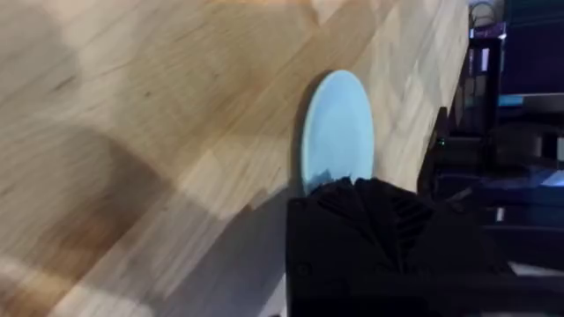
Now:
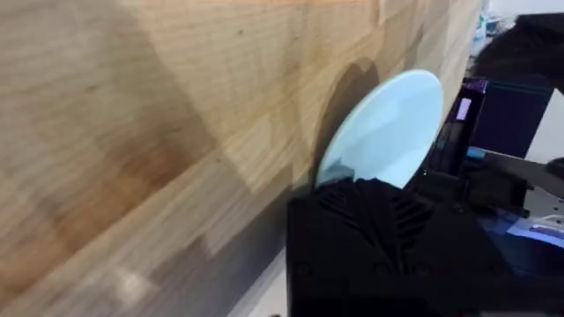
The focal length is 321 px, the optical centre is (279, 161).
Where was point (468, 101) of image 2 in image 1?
[486, 51]
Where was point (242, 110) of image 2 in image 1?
[176, 157]
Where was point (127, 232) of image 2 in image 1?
[84, 296]
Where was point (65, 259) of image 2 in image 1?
out of view
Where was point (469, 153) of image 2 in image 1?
[502, 103]
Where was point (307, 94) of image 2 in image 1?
[251, 118]
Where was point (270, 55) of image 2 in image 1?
[191, 101]
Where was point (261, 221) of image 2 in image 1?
[239, 246]
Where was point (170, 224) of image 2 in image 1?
[130, 278]
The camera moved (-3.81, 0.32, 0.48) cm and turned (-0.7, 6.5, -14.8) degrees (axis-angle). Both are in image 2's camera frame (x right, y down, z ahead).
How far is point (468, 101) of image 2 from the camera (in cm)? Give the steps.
In image 1: (486, 51)
Lens distortion: small
With the camera's turn undone = (486, 51) rotated by (0.7, -6.5, 14.8) degrees = (458, 103)
Shift in x = 458 − 468 = -10 px
Pixels from centre = 458 − 279 = 179 px
Depth = (focal length × move right − pixels from centre × move ahead) ÷ shift = (321 × (-3.81) − 179 × 0.48) ÷ (-10) = (-1223.01 − 85.92) ÷ (-10) = -1308.93 ÷ (-10) = 130.9 cm
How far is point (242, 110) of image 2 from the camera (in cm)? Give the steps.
In image 1: (176, 157)
Lens distortion: small
With the camera's turn undone = (176, 157) rotated by (0.7, -6.5, 14.8) degrees = (140, 121)
Shift in x = 140 − 242 = -102 px
Pixels from centre = 140 − 279 = -139 px
Depth = (focal length × move right − pixels from centre × move ahead) ÷ shift = (321 × (-3.81) − (-139) × 0.48) ÷ (-102) = (-1223.01 − (-66.72)) ÷ (-102) = -1156.29 ÷ (-102) = 11.3 cm
